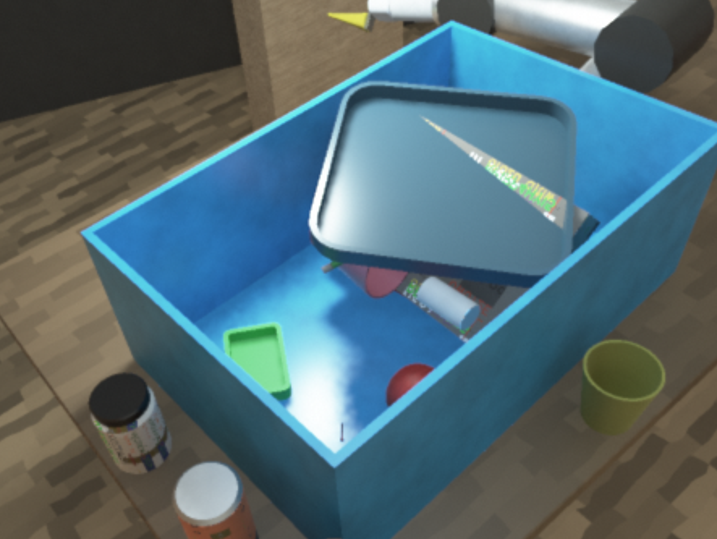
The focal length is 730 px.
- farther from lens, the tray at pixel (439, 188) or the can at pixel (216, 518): the tray
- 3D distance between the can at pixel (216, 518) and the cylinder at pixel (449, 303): 14.0 in
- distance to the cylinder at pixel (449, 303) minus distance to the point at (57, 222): -65.1 in
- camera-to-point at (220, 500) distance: 25.4 in
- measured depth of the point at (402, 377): 31.6 in
